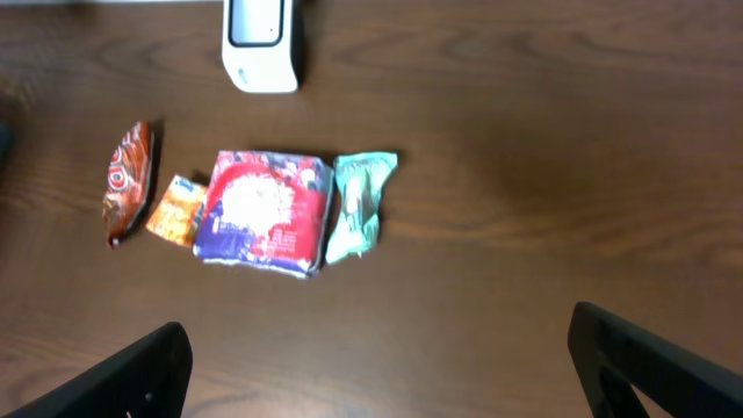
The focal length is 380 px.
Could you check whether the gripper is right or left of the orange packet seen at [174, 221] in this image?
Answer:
right
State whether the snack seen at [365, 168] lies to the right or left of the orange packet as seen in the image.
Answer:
right
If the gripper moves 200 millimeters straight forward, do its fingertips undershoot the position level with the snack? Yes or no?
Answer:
yes
